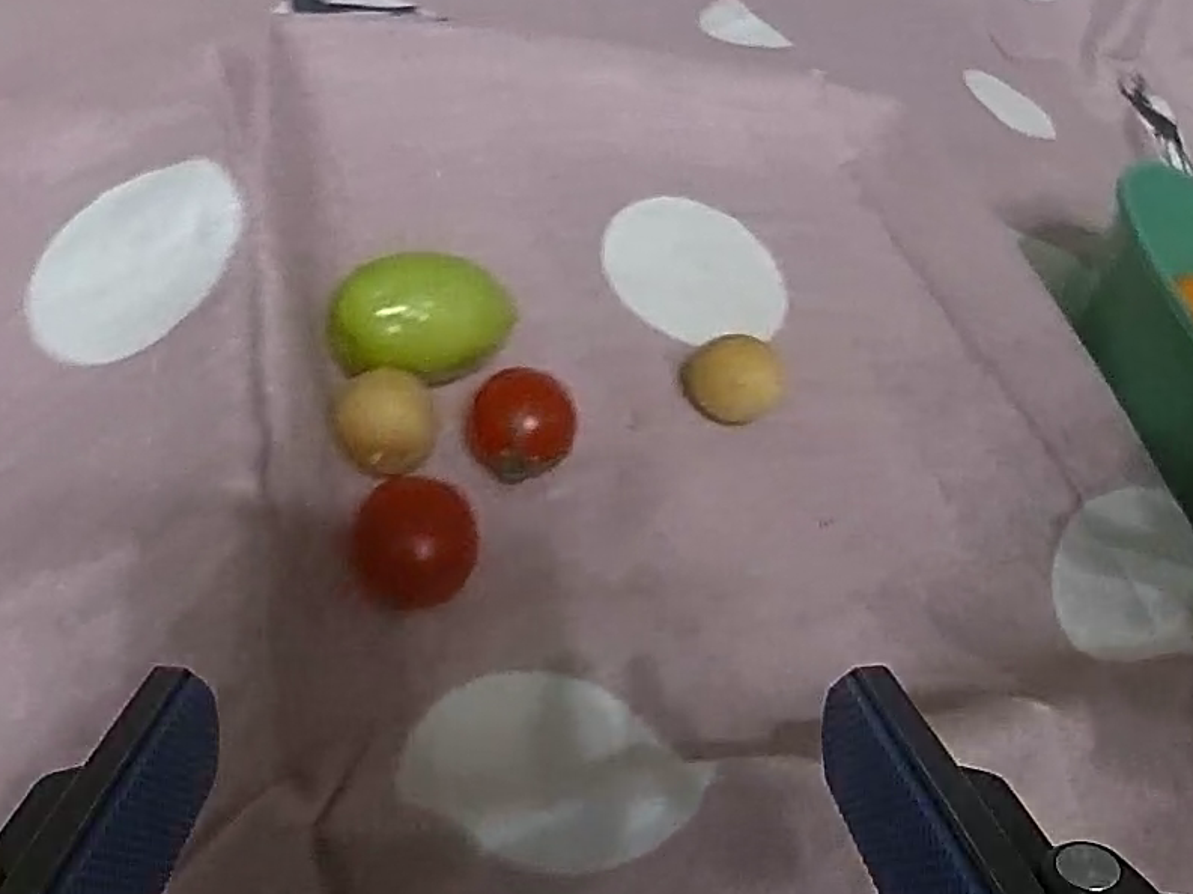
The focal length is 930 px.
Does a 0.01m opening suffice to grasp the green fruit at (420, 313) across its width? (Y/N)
N
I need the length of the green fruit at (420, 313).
about 0.049m
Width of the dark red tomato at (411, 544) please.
about 0.028m
